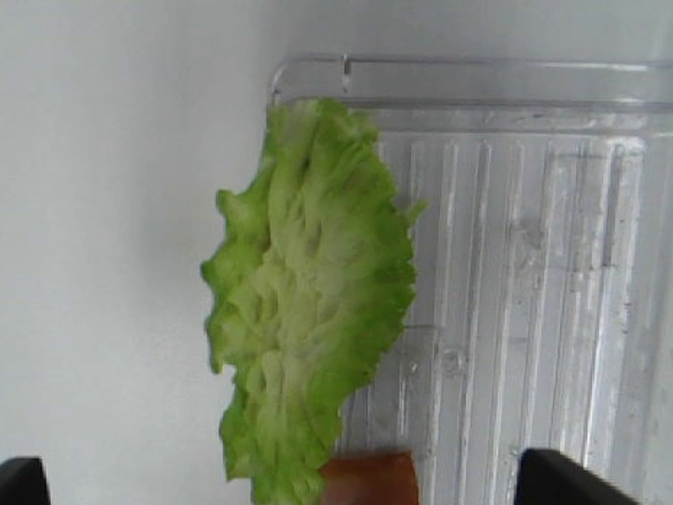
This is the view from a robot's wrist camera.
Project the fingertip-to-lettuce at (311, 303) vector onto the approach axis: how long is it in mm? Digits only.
97
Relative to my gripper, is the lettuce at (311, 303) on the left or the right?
right
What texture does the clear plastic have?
Raised parallel ridges
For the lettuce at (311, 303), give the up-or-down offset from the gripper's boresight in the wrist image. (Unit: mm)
1 up
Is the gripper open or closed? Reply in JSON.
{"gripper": "open"}
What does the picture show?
A frilly green lettuce leaf lies over the edge of a clear, ridged plastic tray on a white surface, with a reddish-brown object partly in view below it and dark gripper tips at the bottom corners.
